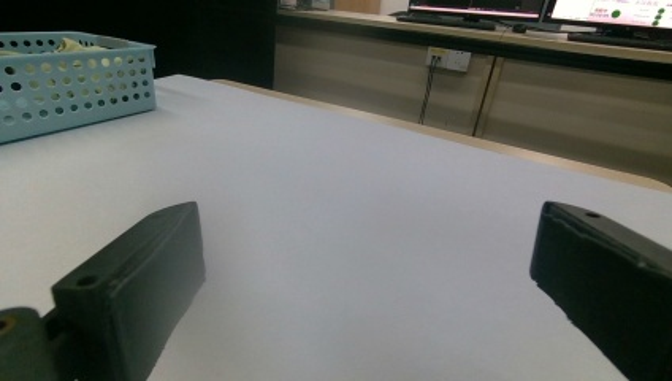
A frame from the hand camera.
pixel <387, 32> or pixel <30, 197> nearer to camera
It's pixel <30, 197>.
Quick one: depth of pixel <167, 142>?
Estimated at 38.9 cm.
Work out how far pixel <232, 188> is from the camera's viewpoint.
The depth is 30.8 cm.
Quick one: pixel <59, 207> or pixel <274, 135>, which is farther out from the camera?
Pixel <274, 135>, I'd say.
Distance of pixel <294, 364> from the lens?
It's roughly 16.5 cm from the lens.
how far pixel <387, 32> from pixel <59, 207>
They're about 120.7 cm apart.
